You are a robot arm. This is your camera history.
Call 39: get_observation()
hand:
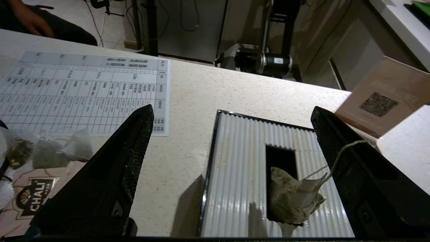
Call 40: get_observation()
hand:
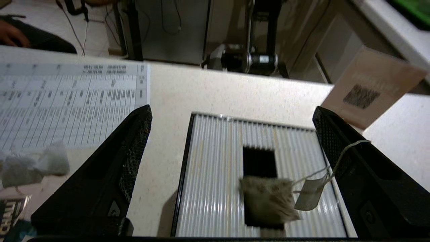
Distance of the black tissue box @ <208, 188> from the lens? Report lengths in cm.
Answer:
17.0 cm
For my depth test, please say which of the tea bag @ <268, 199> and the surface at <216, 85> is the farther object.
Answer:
the surface at <216, 85>
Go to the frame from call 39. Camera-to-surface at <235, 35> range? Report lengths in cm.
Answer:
179.0 cm
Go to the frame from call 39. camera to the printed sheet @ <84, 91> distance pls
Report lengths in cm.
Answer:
40.8 cm
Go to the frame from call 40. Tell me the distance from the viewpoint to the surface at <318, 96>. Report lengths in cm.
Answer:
49.8 cm
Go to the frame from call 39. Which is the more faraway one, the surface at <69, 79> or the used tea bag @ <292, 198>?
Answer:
the surface at <69, 79>
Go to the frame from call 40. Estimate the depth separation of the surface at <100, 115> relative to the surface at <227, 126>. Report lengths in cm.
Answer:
17.2 cm
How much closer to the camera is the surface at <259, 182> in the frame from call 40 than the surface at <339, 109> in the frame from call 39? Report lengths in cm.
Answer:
26.6 cm
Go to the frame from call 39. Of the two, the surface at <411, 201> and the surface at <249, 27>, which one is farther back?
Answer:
the surface at <249, 27>
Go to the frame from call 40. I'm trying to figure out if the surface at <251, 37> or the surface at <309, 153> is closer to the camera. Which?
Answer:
the surface at <309, 153>
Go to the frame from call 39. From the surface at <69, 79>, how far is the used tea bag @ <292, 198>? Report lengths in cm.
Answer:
44.7 cm
